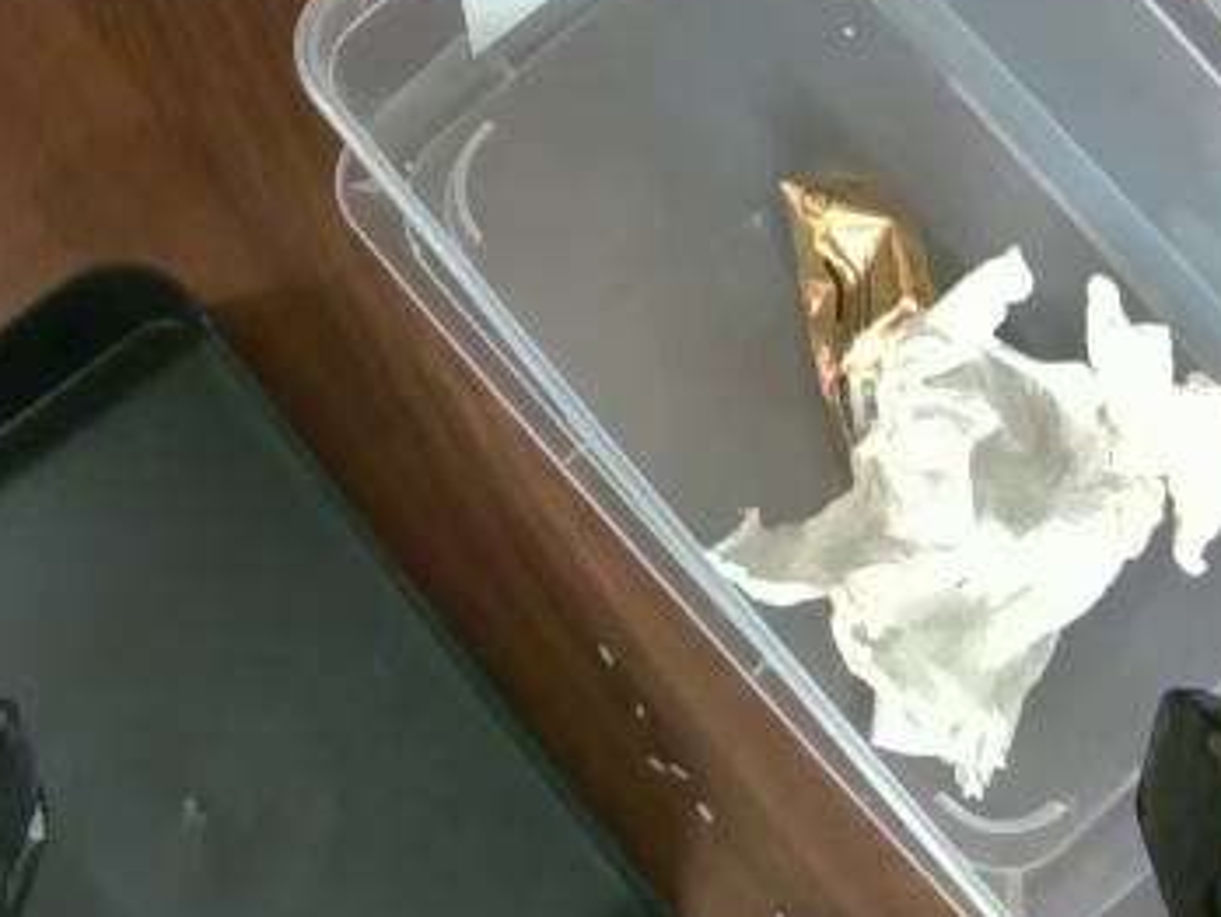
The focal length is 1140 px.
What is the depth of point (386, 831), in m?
0.331
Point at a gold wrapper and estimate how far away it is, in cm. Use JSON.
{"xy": [858, 246], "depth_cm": 33.3}
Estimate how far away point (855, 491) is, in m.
0.312
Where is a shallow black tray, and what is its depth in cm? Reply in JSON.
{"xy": [75, 544], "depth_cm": 33.6}
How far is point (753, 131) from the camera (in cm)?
36.8
